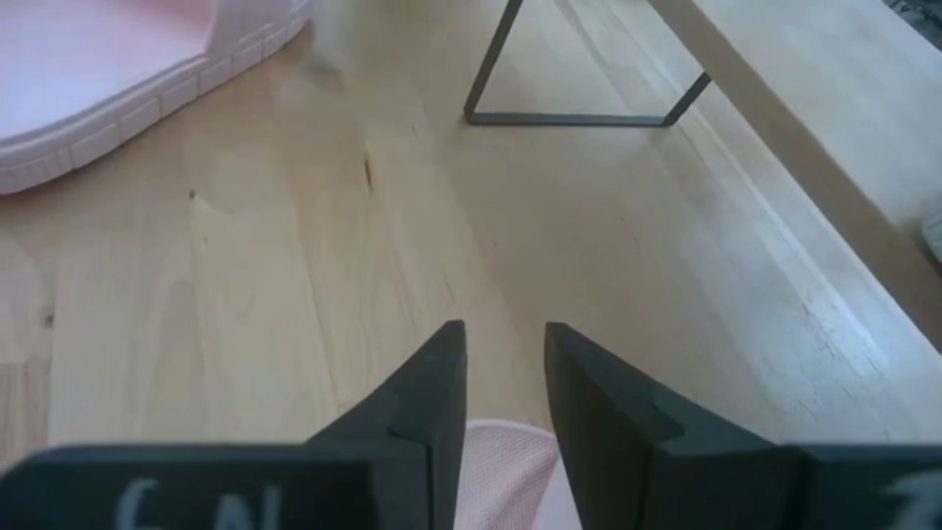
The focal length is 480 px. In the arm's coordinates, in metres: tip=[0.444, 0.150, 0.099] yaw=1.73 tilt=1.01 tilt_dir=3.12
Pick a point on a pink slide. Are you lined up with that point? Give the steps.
Pink slide: at (109, 61)
Spot straight below the gripper: (419, 462)
Offset right in the image ≈ -0.166 m
Offset up in the image ≈ 0.157 m
Image right, in the arm's axes = (cos(yaw), sin(yaw)) = (cos(1.73), sin(1.73)) = (-0.159, 0.987)
Image up, in the arm's axes = (-sin(yaw), cos(yaw)) = (-0.987, -0.159)
Move = offset right * image right + offset up * image up = -0.166 * (-0.159, 0.987) + 0.157 * (-0.987, -0.159) = (-0.129, -0.189) m
Target = tip + move = (0.444, 0.150) + (-0.129, -0.189) = (0.315, -0.039) m
Distance to move = sqrt((-0.129)^2 + (-0.189)^2) = 0.229 m
Lined up (within 0.02 m)? 0.229 >= 0.02, so no
